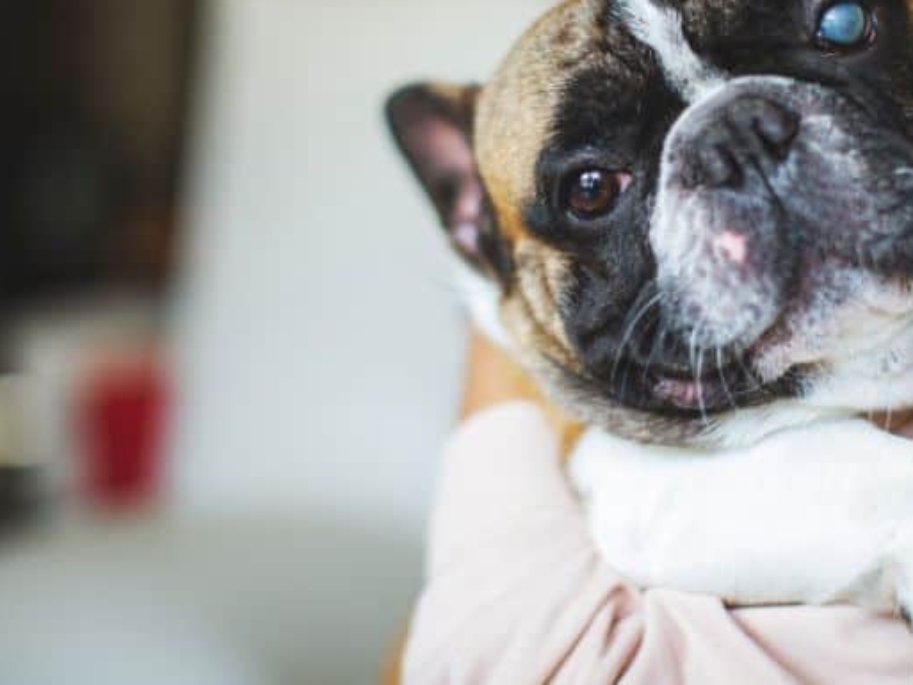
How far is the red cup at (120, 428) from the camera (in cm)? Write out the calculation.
Edge pixels: (120, 354), (120, 508)
Physical span ≈ 11.3 cm
Span in the image = 508 - 354 = 154 px
Focal length ≈ 2130 px
Depth = focal length · physical span / span in the image = 2130 · 11.3 / 154 = 156.3 cm
